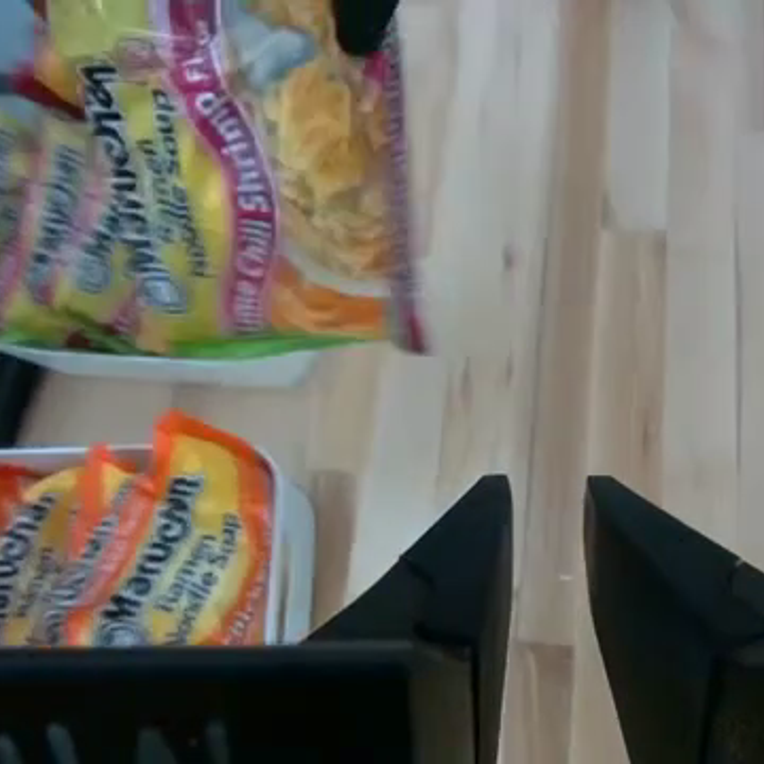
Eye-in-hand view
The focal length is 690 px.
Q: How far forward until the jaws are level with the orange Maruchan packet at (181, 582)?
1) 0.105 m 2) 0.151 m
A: 2)
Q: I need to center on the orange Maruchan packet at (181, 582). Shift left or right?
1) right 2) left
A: 2)
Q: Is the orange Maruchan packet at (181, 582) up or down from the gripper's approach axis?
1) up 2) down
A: 2)
